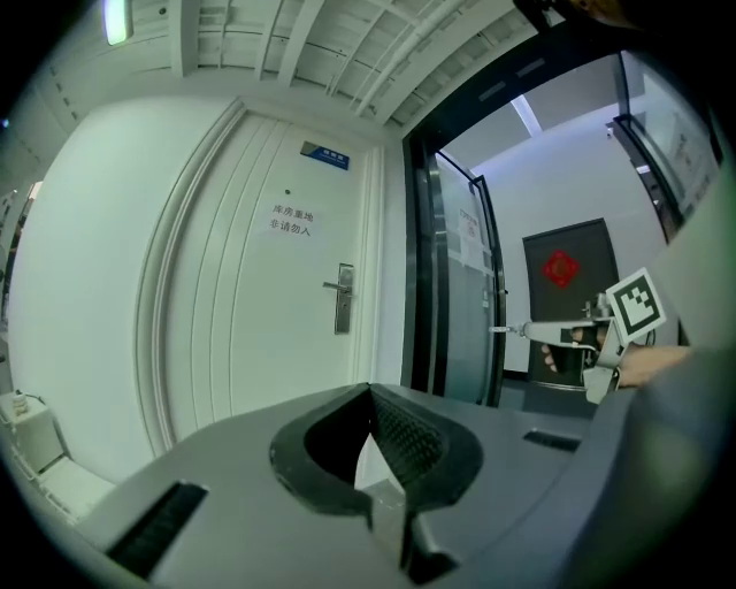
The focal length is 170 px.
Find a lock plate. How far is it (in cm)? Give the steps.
Pixel: (343, 299)
Endpoints: (338, 267), (338, 334)
Apparent size = 334 - 267 = 67 px
Physical size ≈ 32.5 cm
Depth = focal length × physical size / apparent size = 170 × 32.5 / 67 = 82.5 cm
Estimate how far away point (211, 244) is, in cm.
54.9
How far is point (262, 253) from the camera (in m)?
0.664
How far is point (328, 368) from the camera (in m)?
0.747
